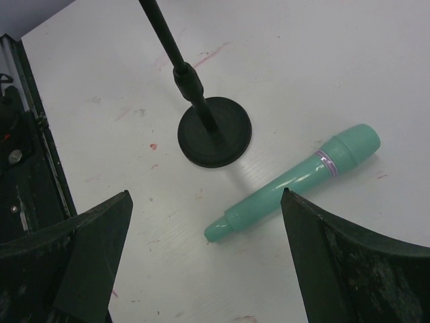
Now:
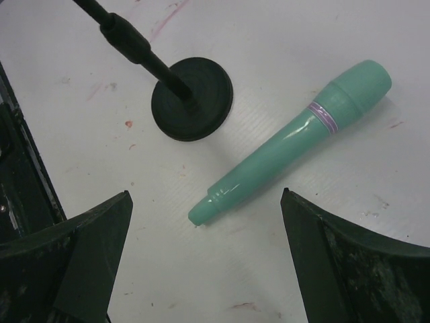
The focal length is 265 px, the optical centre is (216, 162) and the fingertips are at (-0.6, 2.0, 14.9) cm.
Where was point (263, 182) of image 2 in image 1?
[273, 210]
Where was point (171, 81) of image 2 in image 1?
[203, 115]
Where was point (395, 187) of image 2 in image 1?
[380, 226]
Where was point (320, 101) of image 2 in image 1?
[325, 150]
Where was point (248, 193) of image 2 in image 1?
[260, 218]
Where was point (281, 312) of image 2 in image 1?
out of view
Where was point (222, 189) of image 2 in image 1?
[238, 212]
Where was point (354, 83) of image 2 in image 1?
[353, 139]
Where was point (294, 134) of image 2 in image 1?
[302, 174]
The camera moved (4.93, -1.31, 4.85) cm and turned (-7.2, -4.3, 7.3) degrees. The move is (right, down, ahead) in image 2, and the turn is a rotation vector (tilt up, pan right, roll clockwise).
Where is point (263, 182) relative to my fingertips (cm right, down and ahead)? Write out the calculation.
In image 1: (273, 210)
Lens distortion: small
Corrected for the turn = (273, 210) rotated by (7.2, 4.3, -7.3) degrees = (297, 168)
Shift in x = 297 - 263 = 34 px
Pixels from centre = 297 - 216 = 81 px
Depth = (focal length · move right - pixels from centre · move ahead) / shift = (265 · 4.93 - 81 · 4.85) / 34 = (1306.45 - 392.85) / 34 = 913.6 / 34 = 26.9 cm
Right of the camera = (x - centre x) · depth / focal length = (263 - 216) · 26.9 / 265 = 4.8 cm
Down from the camera = (y - centre y) · depth / focal length = (182 - 162) · 26.9 / 265 = 2.0 cm
Offset = (right, down, depth) - fingertips = (4.8, 2.0, 26.9) - (-0.6, 2.0, 14.9) = (5.4, 0.0, 12.0) cm
Between the fingers? no
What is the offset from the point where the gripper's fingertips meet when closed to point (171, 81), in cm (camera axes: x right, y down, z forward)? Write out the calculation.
In image 1: (203, 115)
Lens distortion: small
Corrected for the turn = (203, 115) rotated by (7.2, 4.3, -7.3) degrees = (215, 81)
Shift in x = 215 - 171 = 44 px
Pixels from centre = 215 - 216 = -1 px
Depth = (focal length · move right - pixels from centre · move ahead) / shift = (265 · 4.93 - (-1) · 4.85) / 44 = (1306.45 - (-4.85)) / 44 = 1311.3 / 44 = 29.8 cm
Right of the camera = (x - centre x) · depth / focal length = (171 - 216) · 29.8 / 265 = -5.1 cm
Down from the camera = (y - centre y) · depth / focal length = (81 - 162) · 29.8 / 265 = -9.1 cm
Offset = (right, down, depth) - fingertips = (-5.1, -9.1, 29.8) - (-0.6, 2.0, 14.9) = (-4.5, -11.1, 14.9) cm
Between the fingers? no
